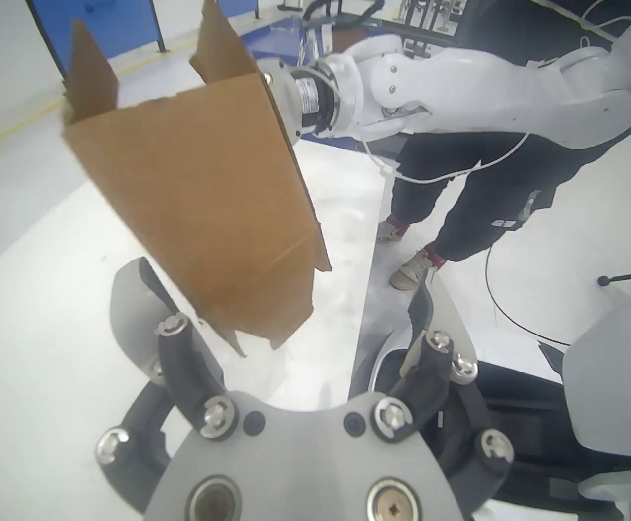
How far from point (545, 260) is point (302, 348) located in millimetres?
1762

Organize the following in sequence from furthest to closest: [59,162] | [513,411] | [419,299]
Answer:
1. [59,162]
2. [513,411]
3. [419,299]

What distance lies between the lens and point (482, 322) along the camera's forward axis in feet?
3.610

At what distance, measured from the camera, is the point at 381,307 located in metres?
1.095

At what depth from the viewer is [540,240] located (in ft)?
4.647

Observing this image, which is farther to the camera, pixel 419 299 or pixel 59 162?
pixel 59 162

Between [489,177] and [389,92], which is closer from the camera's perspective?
[389,92]

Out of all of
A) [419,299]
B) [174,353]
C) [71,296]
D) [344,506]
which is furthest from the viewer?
[71,296]

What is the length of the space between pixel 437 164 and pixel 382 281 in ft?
2.055

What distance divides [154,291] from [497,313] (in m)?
1.468

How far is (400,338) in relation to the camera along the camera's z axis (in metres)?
0.731

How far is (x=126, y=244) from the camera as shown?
38.5 centimetres

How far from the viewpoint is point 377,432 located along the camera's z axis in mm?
54

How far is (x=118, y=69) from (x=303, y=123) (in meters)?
3.918

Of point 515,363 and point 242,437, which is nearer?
point 242,437

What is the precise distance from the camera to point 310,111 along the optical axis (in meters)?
0.224

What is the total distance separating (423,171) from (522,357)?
0.621m

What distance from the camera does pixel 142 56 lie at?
279.6 centimetres

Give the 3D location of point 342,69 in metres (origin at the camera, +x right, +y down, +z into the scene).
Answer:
(0.035, -0.189, 0.225)

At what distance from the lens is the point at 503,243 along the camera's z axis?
4.556 ft

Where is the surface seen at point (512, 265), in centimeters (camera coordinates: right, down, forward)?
(118.1, 3.0, 129.6)

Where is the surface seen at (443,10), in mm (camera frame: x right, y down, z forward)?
(2361, -4304, 3642)

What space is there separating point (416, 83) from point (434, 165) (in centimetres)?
52.6
